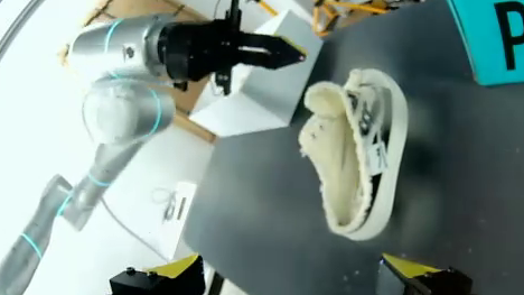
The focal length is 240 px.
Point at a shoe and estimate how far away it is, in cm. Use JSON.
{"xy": [343, 157], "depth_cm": 31.7}
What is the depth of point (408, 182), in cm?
27.8
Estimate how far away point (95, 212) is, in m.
1.116
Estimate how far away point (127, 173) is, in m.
1.254
